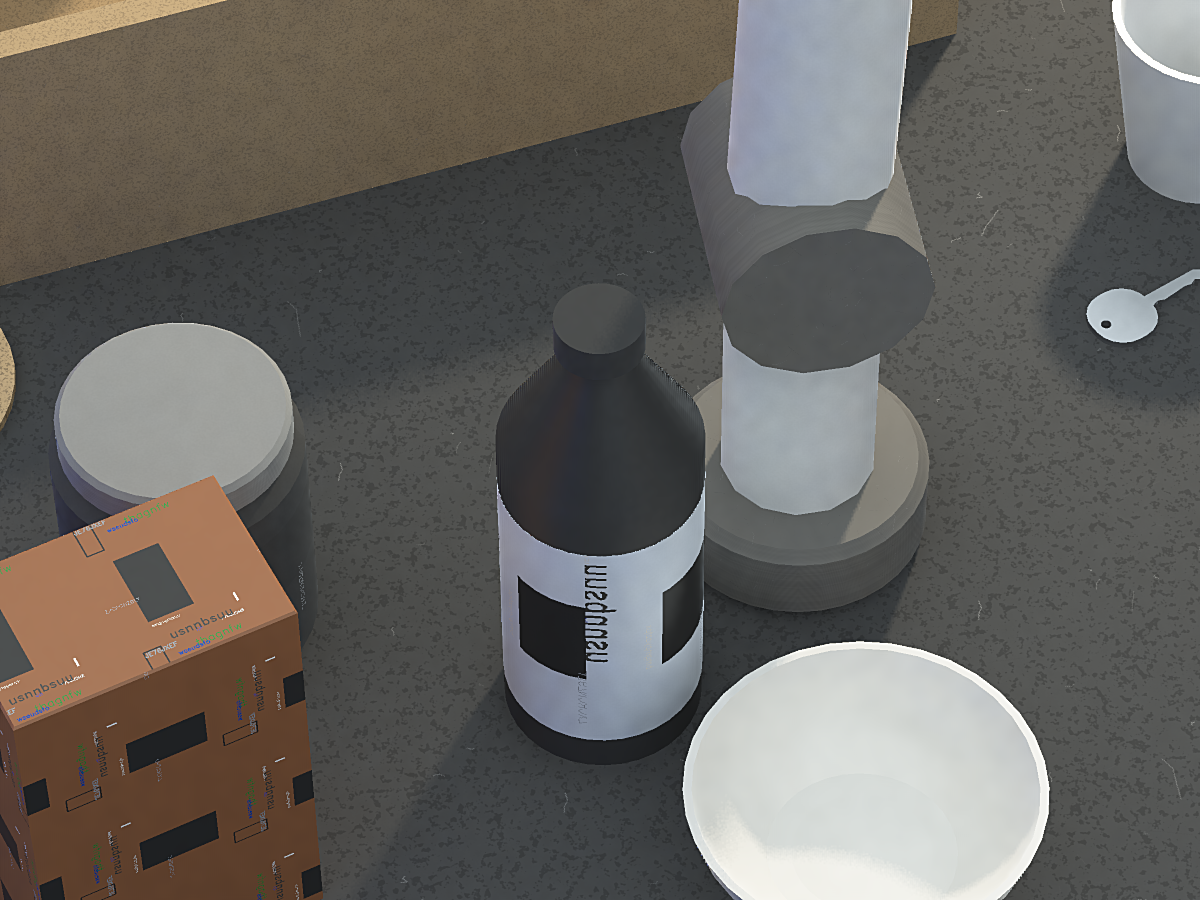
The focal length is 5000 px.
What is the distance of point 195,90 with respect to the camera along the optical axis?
183.9cm

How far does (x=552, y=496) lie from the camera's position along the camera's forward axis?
163.4cm

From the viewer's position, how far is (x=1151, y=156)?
1891mm

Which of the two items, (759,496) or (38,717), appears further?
(759,496)

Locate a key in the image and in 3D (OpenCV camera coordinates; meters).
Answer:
(1132, 312), at (0.199, -0.051, 1.866)

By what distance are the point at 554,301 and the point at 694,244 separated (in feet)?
0.196

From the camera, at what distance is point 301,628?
175.9cm

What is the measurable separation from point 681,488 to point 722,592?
148mm

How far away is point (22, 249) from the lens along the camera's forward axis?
1871 mm

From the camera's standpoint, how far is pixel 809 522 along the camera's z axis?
5.787 feet

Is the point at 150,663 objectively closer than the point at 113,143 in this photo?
Yes

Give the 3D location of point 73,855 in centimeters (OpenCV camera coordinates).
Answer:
(-17.0, 13.1, 161.7)

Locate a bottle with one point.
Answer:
(601, 539)

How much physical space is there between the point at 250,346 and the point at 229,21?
16.0 cm

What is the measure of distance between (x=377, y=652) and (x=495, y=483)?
0.087 meters

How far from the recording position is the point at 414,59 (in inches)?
73.47

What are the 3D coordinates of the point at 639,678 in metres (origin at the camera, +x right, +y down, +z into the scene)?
(0.013, 0.078, 1.706)

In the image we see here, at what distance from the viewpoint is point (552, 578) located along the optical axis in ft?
5.462
